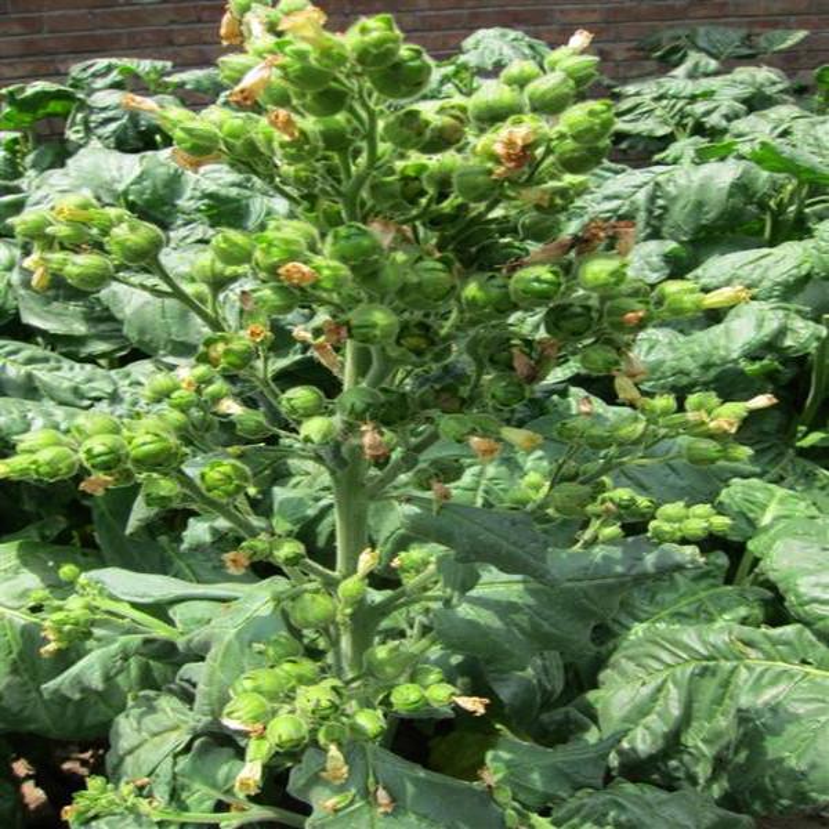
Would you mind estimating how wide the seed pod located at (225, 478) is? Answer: Probably around 1.6 cm.
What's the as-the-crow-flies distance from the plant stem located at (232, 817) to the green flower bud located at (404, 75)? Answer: ~27.2 cm
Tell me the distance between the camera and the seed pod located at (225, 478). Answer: Depth: 52.1 cm.
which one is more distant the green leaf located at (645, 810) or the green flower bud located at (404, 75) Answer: The green leaf, by depth.
